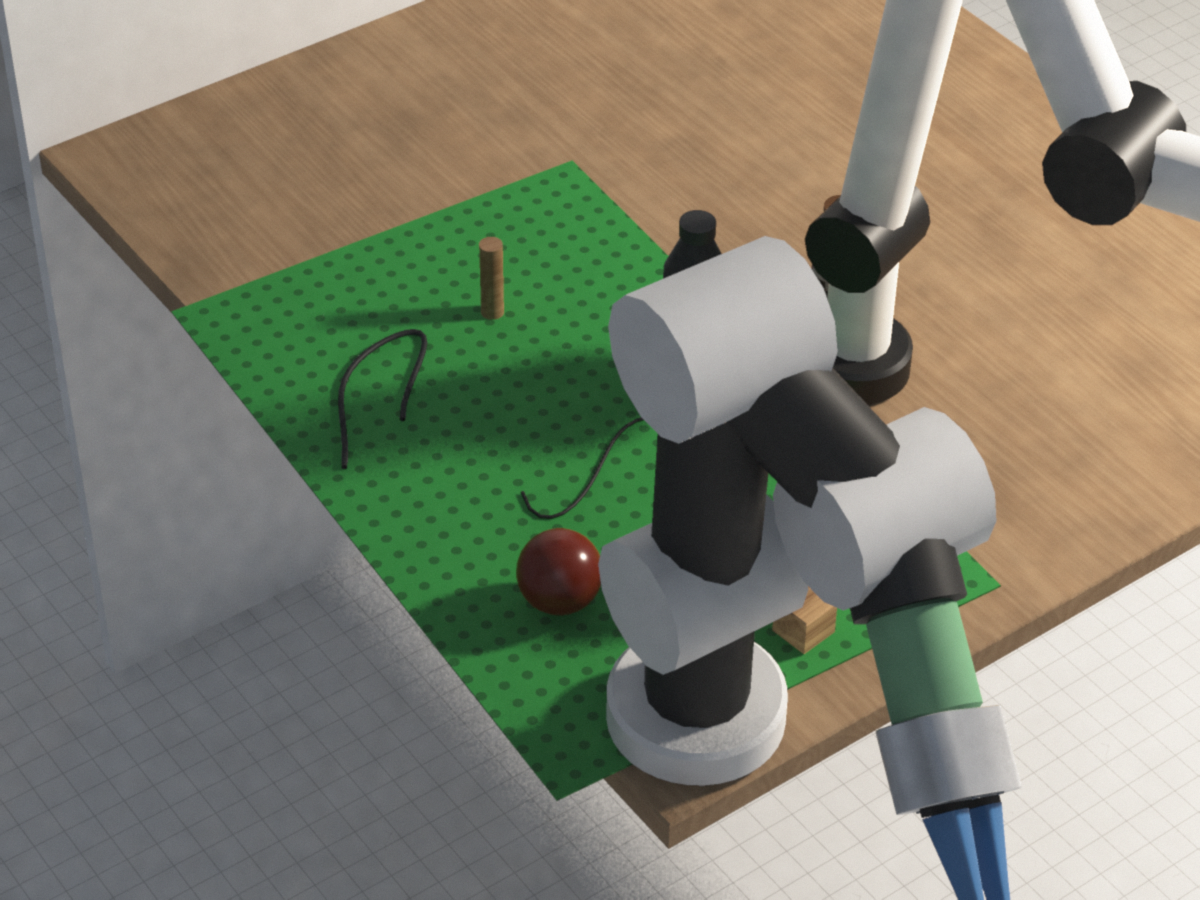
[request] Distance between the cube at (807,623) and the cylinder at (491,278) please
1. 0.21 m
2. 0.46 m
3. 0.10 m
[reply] 2
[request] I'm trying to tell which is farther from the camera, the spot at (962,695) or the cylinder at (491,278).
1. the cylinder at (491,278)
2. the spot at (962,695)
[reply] 1
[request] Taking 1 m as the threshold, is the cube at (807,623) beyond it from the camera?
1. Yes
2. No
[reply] 1
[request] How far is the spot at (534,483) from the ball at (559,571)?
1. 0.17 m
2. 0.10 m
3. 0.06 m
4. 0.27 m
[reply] 1
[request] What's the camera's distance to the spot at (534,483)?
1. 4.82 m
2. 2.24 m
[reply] 2
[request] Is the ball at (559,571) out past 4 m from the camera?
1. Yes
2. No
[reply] 2
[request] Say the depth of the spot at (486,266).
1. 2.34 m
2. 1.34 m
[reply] 1
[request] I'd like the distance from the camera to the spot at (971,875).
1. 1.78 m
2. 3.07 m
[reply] 1
